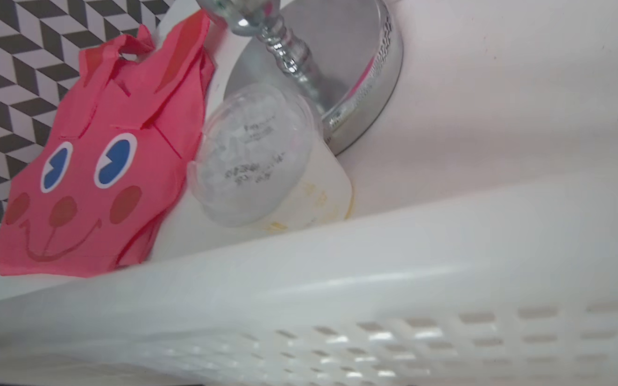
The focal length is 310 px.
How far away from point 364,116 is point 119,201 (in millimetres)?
234

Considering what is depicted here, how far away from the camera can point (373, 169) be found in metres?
0.188

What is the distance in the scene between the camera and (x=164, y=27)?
0.482 m

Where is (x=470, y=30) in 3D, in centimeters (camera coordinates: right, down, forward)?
(10.5, -9.8, 19.4)

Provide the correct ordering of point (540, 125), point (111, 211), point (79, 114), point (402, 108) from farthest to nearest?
1. point (79, 114)
2. point (111, 211)
3. point (402, 108)
4. point (540, 125)

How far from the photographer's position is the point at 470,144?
161 millimetres

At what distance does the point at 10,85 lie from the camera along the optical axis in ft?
1.533

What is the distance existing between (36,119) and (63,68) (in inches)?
2.78

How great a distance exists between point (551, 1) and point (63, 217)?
436mm

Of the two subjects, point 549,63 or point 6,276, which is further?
point 6,276

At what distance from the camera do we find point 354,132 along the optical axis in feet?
0.663

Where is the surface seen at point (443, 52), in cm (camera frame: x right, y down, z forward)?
(8.8, -8.5, 19.8)

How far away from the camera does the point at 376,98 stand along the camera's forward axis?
0.656 feet

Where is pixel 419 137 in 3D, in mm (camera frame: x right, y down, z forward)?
(67, -30, 180)

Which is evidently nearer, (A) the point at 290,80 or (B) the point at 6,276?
(A) the point at 290,80

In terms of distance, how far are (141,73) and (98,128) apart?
0.071 meters

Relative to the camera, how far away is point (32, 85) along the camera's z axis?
478 millimetres

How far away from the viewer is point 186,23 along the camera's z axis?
0.386 meters

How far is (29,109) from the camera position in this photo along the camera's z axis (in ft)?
1.572

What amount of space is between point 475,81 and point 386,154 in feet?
0.216

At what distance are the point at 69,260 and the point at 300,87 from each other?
0.251 metres

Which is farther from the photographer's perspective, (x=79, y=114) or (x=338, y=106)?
(x=79, y=114)

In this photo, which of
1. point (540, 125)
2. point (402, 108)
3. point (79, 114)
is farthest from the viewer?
point (79, 114)
